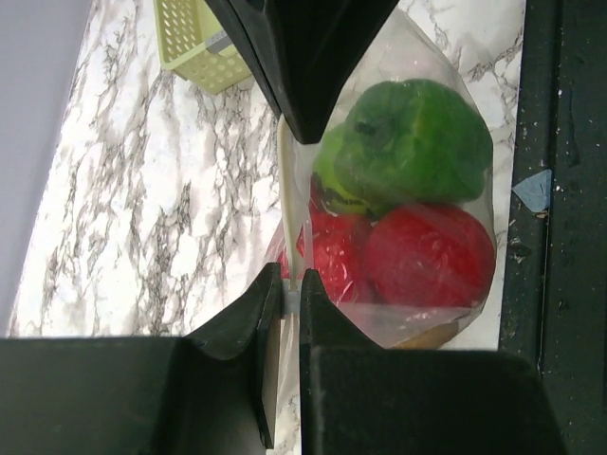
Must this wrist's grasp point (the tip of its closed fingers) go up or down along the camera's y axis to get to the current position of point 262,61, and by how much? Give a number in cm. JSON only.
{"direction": "up", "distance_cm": 7.9}

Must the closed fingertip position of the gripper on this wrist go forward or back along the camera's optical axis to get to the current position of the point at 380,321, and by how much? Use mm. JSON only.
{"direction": "forward", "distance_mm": 44}

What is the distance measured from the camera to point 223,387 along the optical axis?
0.047 metres

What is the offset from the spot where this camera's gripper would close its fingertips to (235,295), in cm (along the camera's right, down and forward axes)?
(-7.5, 5.4, 27.9)

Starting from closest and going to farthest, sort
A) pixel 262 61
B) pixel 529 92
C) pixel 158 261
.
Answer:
pixel 262 61 → pixel 529 92 → pixel 158 261

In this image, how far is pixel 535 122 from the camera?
33.3cm

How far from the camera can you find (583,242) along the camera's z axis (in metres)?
0.299

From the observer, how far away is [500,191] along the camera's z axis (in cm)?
33.1

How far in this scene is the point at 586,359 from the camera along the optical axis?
284mm

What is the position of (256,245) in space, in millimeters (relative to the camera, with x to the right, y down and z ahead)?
(-57, 16, 429)

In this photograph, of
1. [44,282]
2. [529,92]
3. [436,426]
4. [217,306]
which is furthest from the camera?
[44,282]

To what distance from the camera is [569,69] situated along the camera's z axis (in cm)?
32.7

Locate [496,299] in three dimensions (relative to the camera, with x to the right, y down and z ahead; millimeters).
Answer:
(163, 57, 316)

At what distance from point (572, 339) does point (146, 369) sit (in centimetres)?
35.2

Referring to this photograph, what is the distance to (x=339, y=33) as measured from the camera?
0.446 ft

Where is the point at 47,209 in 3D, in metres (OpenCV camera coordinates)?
(-0.435, -0.037, 0.619)

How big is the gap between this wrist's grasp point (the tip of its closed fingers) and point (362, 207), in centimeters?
7.3

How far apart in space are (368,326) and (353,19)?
140 mm

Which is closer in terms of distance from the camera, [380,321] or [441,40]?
[380,321]

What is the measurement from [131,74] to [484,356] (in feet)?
2.248

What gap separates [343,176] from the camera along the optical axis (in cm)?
20.0

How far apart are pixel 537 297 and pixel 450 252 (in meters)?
0.176

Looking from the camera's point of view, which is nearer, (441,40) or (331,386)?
(331,386)

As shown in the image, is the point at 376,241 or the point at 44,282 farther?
the point at 44,282

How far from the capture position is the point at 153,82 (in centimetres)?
56.3

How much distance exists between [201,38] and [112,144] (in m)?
0.214

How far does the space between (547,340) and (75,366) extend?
0.352 meters
